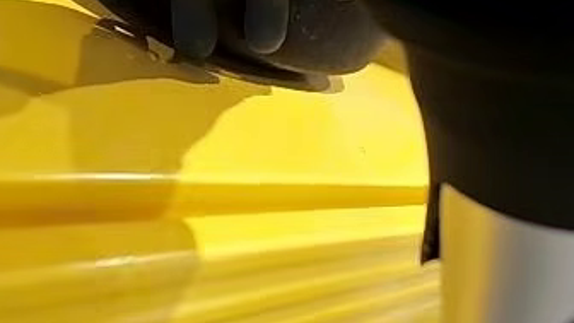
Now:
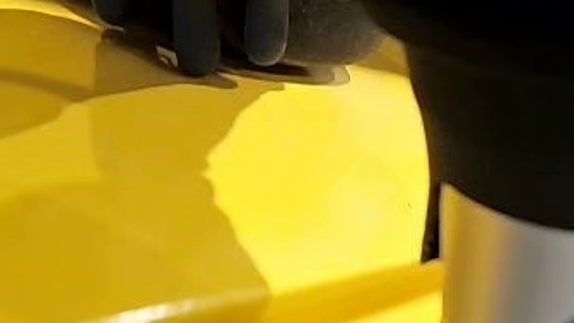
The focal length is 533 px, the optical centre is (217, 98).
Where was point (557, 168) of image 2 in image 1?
on the gripper
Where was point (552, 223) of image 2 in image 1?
on the gripper
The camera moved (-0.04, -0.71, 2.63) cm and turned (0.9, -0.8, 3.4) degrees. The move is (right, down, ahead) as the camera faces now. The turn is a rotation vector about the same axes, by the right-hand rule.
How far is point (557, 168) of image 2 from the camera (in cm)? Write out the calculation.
Same point in image 1: it moves with the camera, so can't triangulate
Depth: about 5.8 cm
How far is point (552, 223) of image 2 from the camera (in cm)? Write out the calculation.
Same point in image 1: it moves with the camera, so can't triangulate
Depth: about 6.2 cm
